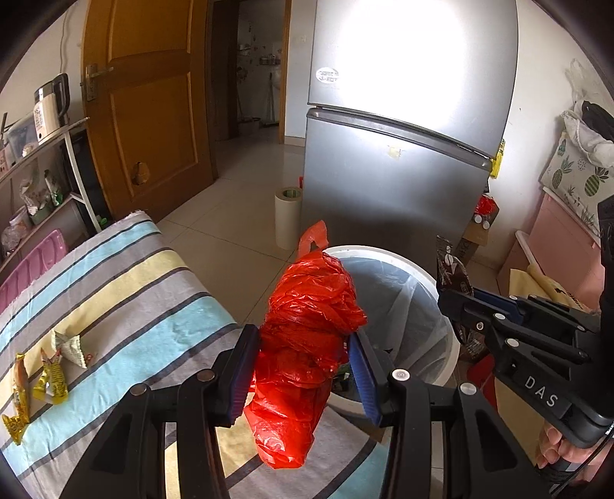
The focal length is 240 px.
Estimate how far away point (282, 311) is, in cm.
10.6
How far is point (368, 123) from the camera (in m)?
0.455
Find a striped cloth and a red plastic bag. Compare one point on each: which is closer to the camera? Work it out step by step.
Striped cloth: pixel (150, 324), depth ≈ 18.8 cm
Red plastic bag: pixel (314, 311), depth ≈ 10.1 cm
Depths: 10.1 < 18.8
Closer to the camera: red plastic bag
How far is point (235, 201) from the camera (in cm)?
132.9
